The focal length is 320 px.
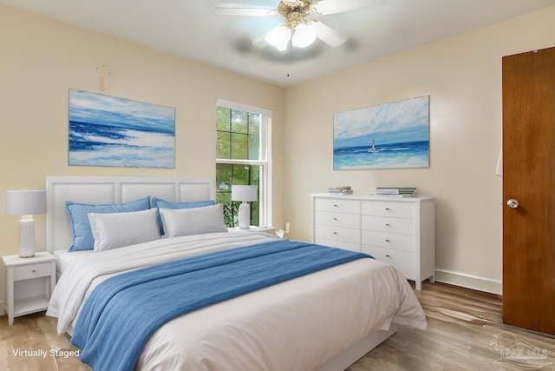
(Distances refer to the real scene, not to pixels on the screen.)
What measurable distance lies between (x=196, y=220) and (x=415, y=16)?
9.22 feet

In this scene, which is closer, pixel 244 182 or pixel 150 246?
pixel 150 246

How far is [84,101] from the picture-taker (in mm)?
3156

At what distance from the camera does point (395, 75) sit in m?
3.89

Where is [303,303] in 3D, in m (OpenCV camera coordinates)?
(0.13, 0.60, 1.65)

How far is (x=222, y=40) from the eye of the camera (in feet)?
11.3

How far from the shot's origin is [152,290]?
5.45 ft

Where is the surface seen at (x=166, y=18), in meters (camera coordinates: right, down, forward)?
(-1.03, -1.53, 2.98)

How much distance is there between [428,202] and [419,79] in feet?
4.66

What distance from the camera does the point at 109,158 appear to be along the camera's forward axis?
332 cm

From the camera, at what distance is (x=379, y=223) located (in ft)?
11.8

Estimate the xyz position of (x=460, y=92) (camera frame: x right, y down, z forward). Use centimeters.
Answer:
(193, -97, 340)

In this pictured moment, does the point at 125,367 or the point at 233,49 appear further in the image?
the point at 233,49

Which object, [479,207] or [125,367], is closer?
[125,367]

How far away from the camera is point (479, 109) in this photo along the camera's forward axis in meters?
3.27

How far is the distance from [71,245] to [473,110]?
4.02 meters

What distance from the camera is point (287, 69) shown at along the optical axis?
432 cm

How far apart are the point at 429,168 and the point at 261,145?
2389 mm

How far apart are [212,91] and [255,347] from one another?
3513mm

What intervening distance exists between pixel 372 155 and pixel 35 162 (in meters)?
3.57

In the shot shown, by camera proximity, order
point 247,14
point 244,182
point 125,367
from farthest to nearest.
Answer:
1. point 244,182
2. point 247,14
3. point 125,367

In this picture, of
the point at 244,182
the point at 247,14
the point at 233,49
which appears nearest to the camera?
the point at 247,14

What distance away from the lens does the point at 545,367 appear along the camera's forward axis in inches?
76.4
